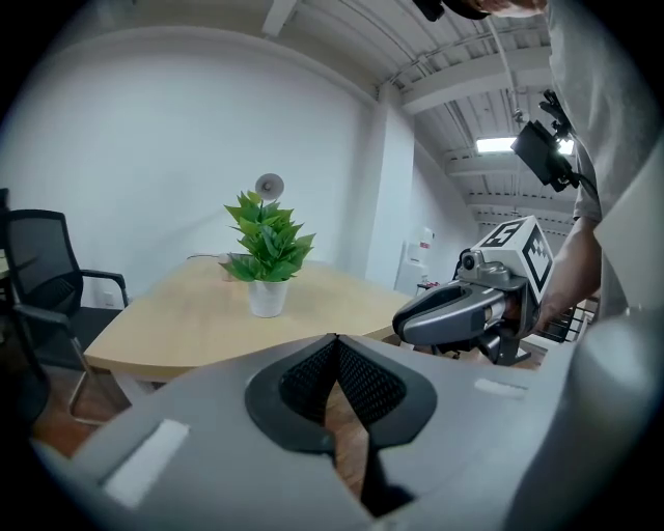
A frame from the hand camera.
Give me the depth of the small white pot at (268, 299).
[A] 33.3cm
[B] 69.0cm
A
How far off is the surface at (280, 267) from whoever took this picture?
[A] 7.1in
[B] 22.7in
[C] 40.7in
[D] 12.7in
D
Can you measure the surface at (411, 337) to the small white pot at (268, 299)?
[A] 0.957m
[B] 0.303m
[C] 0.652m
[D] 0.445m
B
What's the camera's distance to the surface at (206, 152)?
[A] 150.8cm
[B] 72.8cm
B
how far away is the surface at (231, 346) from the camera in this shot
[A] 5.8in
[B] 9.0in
B
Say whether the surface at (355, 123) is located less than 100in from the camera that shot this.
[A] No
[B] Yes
B
